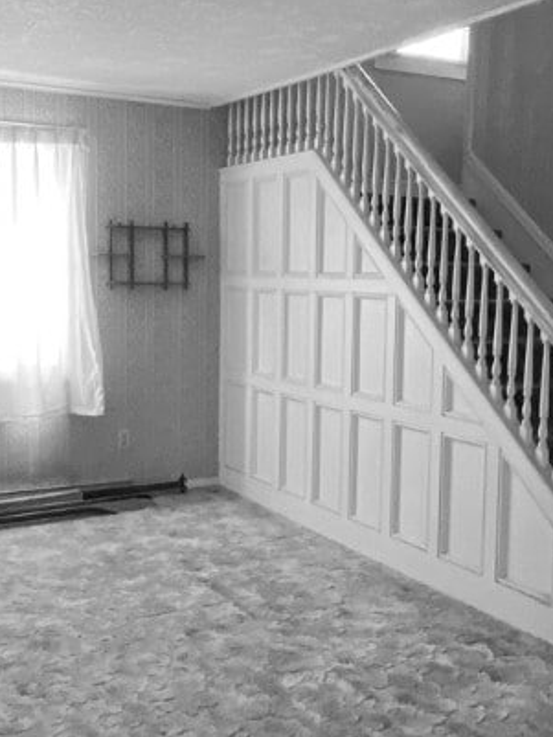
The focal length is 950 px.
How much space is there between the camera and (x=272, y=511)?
580cm

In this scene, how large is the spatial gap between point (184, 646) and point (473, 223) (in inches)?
84.5

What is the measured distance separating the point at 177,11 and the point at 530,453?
232 cm

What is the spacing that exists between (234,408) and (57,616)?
2531 mm

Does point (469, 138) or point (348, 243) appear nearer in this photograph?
point (348, 243)

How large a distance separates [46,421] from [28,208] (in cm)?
130

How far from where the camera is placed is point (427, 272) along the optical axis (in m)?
4.63

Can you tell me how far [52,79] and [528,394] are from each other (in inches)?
129

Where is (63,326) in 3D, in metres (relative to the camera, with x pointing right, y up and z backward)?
(-1.30, 0.26, -5.76)

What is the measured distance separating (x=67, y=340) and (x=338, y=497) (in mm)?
1938

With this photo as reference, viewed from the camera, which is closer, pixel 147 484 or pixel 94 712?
pixel 94 712

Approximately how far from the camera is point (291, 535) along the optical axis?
5.27 metres

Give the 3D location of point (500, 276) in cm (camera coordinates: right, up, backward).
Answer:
(94, 38, -403)

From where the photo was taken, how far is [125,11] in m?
3.94

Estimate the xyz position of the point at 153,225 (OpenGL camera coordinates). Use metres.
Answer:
(-0.79, 0.92, -6.11)

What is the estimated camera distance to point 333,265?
205 inches

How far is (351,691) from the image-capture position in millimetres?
3302

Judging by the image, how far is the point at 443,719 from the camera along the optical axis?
3122 mm

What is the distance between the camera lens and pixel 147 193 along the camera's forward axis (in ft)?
20.0

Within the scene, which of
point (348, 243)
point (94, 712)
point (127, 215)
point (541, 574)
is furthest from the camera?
point (127, 215)

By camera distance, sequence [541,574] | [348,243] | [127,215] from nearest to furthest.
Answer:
1. [541,574]
2. [348,243]
3. [127,215]

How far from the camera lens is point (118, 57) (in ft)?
15.9
